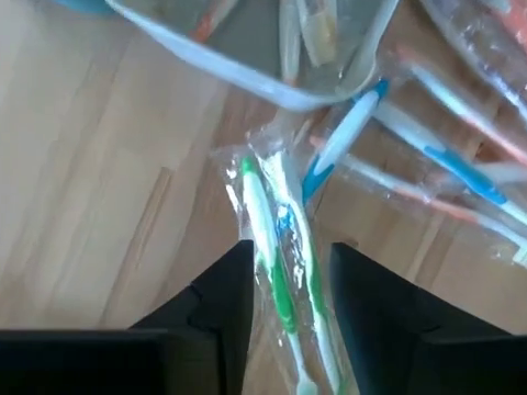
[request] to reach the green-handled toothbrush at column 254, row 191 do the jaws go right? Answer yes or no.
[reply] No.
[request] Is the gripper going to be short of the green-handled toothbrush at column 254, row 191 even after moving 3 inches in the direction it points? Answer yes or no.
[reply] Yes.
